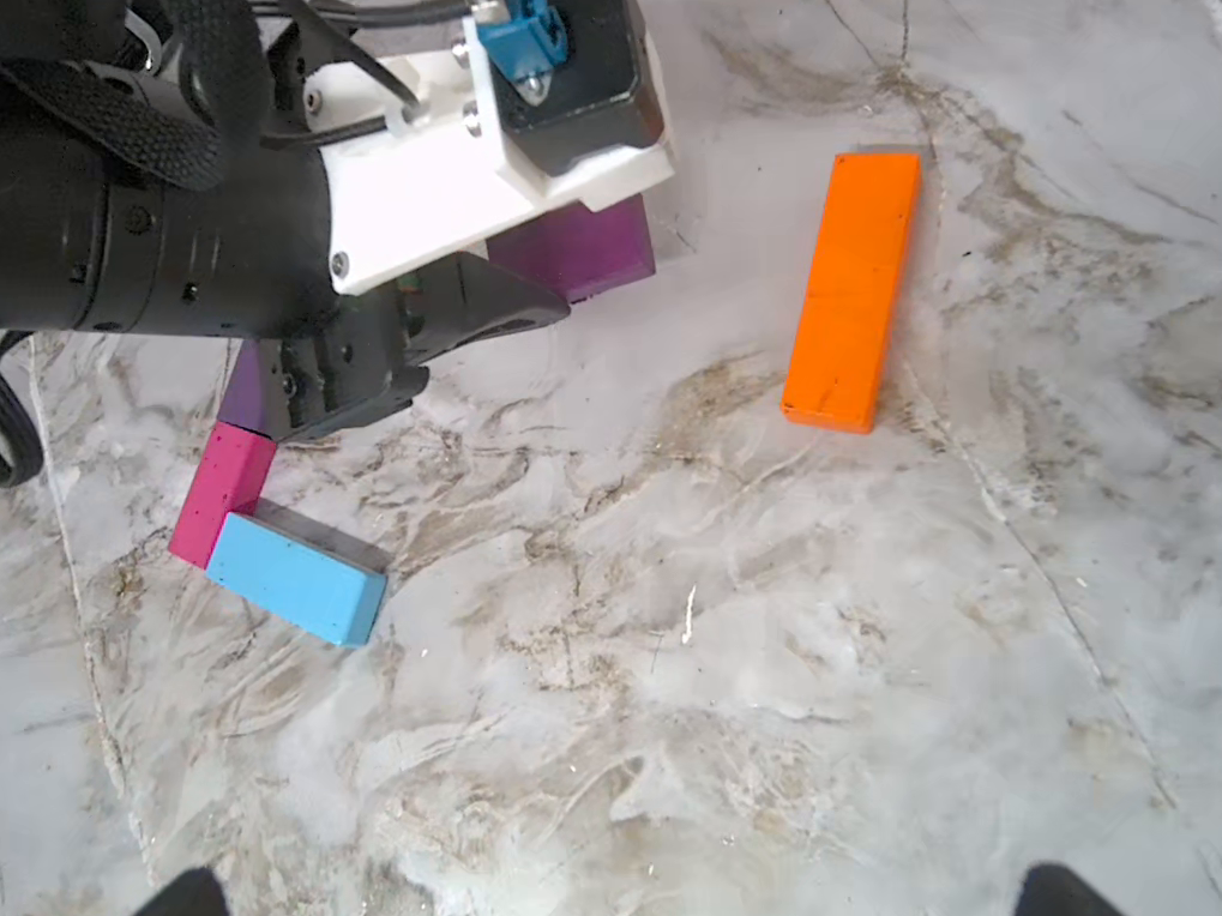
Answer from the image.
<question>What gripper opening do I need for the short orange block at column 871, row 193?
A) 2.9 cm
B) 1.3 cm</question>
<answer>A) 2.9 cm</answer>
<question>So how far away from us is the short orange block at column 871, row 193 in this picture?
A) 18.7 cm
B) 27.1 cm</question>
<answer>B) 27.1 cm</answer>
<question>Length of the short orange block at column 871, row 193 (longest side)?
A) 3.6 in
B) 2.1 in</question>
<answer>A) 3.6 in</answer>
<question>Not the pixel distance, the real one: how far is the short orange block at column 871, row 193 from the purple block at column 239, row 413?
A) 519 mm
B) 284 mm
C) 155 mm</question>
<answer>B) 284 mm</answer>
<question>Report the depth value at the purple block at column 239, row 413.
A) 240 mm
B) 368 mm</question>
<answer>B) 368 mm</answer>
